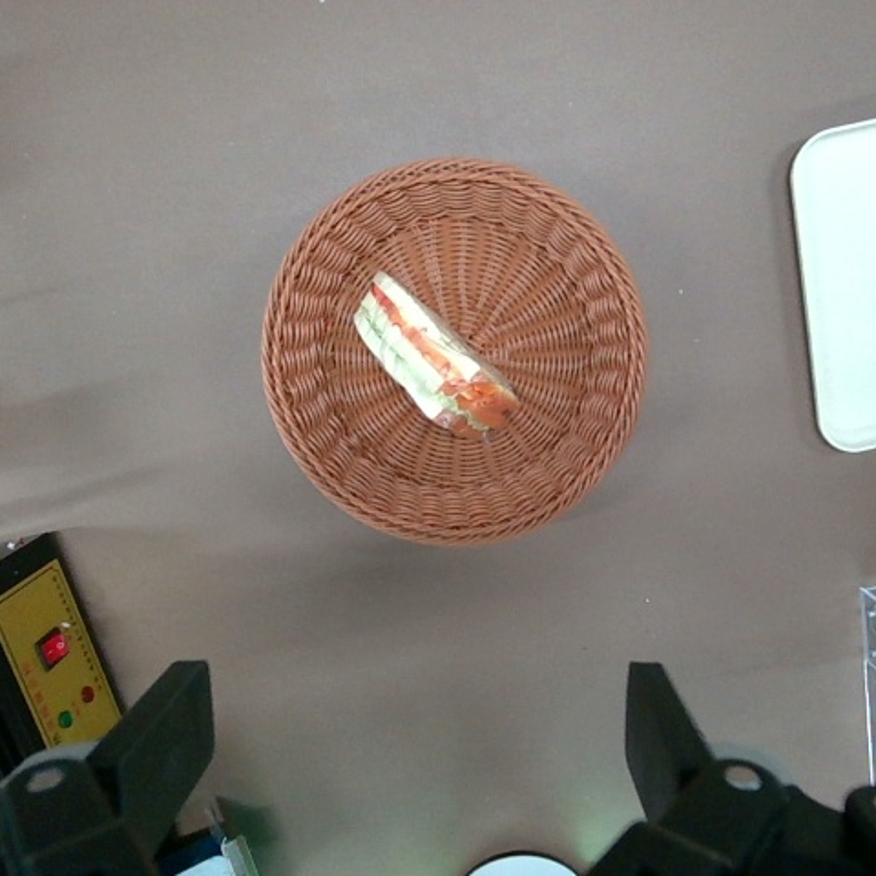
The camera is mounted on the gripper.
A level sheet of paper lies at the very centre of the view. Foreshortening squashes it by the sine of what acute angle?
About 78°
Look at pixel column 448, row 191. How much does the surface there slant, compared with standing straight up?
About 29°
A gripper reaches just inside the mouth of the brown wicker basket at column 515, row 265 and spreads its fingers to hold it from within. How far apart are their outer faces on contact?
About 0.273 m
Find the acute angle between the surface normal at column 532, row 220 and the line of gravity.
About 60°
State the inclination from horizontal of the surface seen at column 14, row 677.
About 88°
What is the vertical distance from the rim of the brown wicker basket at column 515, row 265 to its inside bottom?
About 0.045 m
